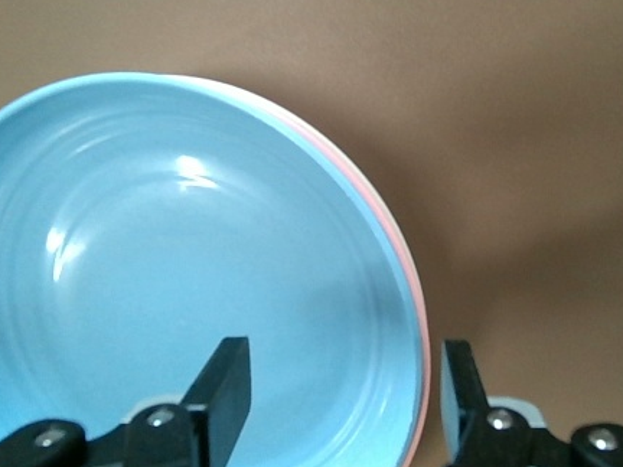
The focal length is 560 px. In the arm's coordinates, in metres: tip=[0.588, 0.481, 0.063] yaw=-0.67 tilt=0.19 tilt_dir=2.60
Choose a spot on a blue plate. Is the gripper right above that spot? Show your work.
Blue plate: at (127, 221)
Going straight down, the gripper lands at: (379, 307)
Gap right in the image: about -0.107 m
Gap up in the image: about 0.029 m
Image right, in the arm's axes = (cos(yaw), sin(yaw)) = (cos(-0.67), sin(-0.67)) = (0.784, -0.621)
Image up, in the arm's axes = (-sin(yaw), cos(yaw)) = (0.621, 0.784)
Move = gap right * image right + gap up * image up = -0.107 * (0.784, -0.621) + 0.029 * (0.621, 0.784) = (-0.066, 0.089) m
New position = tip + move = (0.588, 0.481) + (-0.066, 0.089) = (0.522, 0.570) m
Length of the move = sqrt((-0.066)^2 + 0.089^2) = 0.111 m
Lined up (within 0.02 m)? 0.111 >= 0.02, so no
